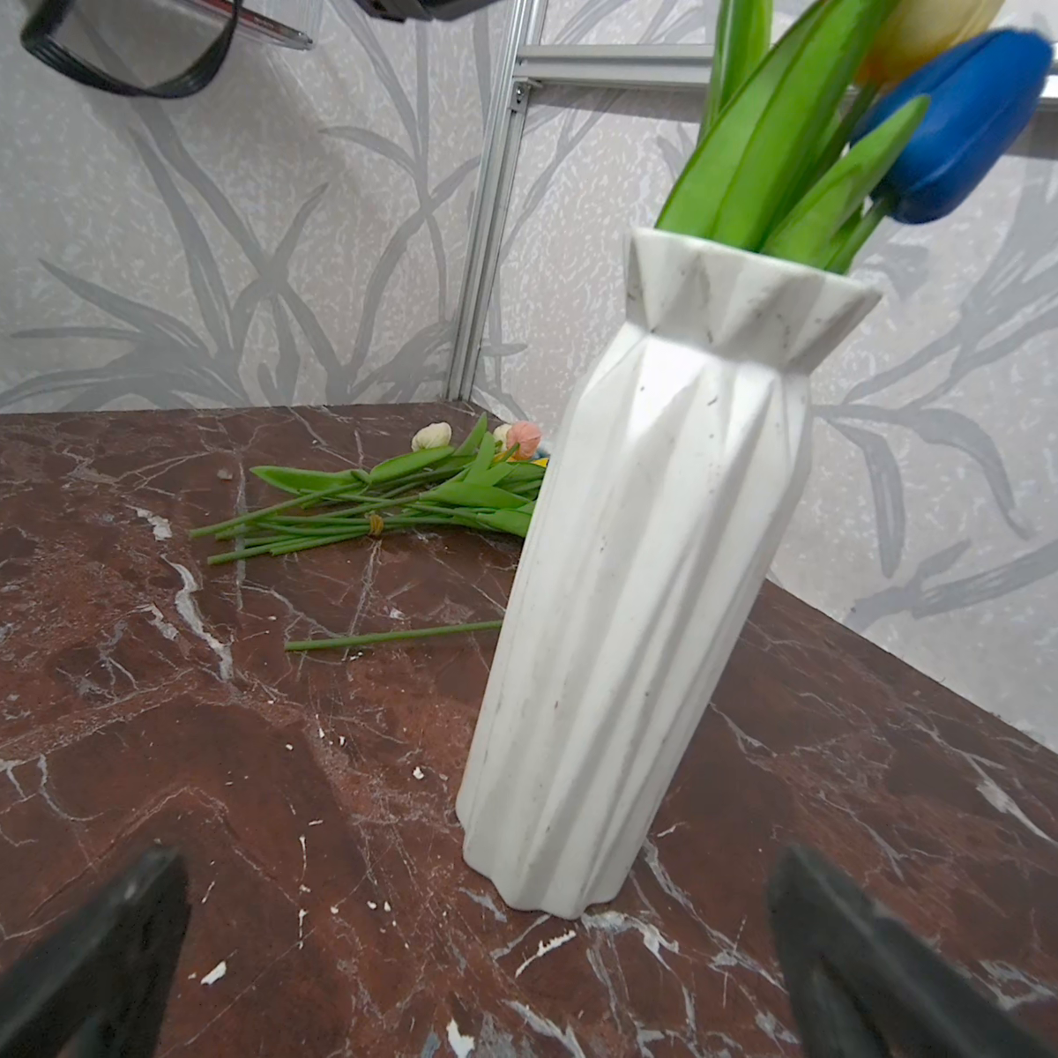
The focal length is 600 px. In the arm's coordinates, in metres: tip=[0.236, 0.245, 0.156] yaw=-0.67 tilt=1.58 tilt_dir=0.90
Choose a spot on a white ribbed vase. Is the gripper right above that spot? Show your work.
White ribbed vase: pixel (635, 596)
Going straight down, the gripper lands: below the image
Error right in the image ≈ 0.054 m
Error up in the image ≈ 0.093 m
Image right, in the arm's axes = (cos(yaw), sin(yaw)) = (cos(-0.67), sin(-0.67)) = (0.784, -0.621)
Image up, in the arm's axes = (-sin(yaw), cos(yaw)) = (0.621, 0.784)
Move = error right * image right + error up * image up = 0.054 * (0.784, -0.621) + 0.093 * (0.621, 0.784) = (0.100, 0.039) m
Target = tip + move = (0.236, 0.245) + (0.100, 0.039) = (0.336, 0.284) m
Length of the move = sqrt(0.100^2 + 0.039^2) = 0.107 m
Lined up (within 0.02 m)? 0.107 >= 0.02, so no
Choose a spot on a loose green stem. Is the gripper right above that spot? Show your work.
Loose green stem: pixel (392, 637)
Going straight down, the gripper lands: below the image
Error right in the image ≈ -0.018 m
Error up in the image ≈ 0.251 m
Image right, in the arm's axes = (cos(yaw), sin(yaw)) = (cos(-0.67), sin(-0.67)) = (0.784, -0.621)
Image up, in the arm's axes = (-sin(yaw), cos(yaw)) = (0.621, 0.784)
Move = error right * image right + error up * image up = -0.018 * (0.784, -0.621) + 0.251 * (0.621, 0.784) = (0.142, 0.208) m
Target = tip + move = (0.236, 0.245) + (0.142, 0.208) = (0.378, 0.453) m
Length of the move = sqrt(0.142^2 + 0.208^2) = 0.252 m
Lined up (within 0.02 m)? 0.252 >= 0.02, so no
